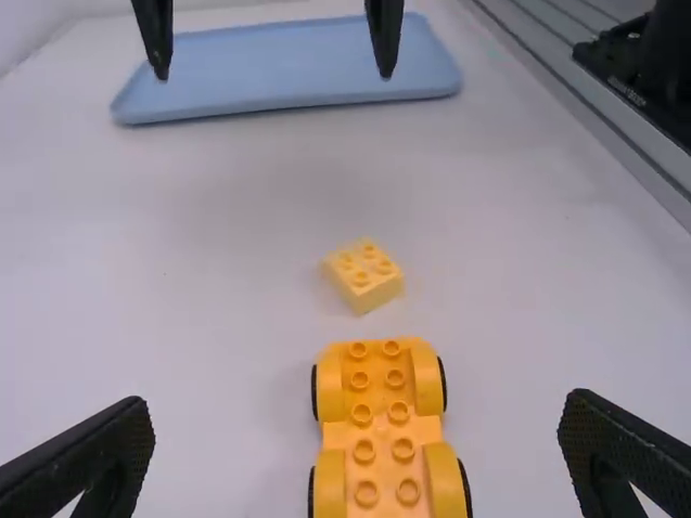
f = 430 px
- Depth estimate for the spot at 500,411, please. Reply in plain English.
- From the lens, the spot at 500,411 is about 20.4 centimeters away.
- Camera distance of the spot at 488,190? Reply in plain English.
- Seen from the camera, the spot at 488,190 lies at a depth of 33.2 centimeters.
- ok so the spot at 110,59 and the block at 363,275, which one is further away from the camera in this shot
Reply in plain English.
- Seen from the camera, of the spot at 110,59 and the block at 363,275 the further one is the spot at 110,59.
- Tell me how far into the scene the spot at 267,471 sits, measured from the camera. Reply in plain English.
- Measured from the camera, the spot at 267,471 is 19.2 centimeters away.
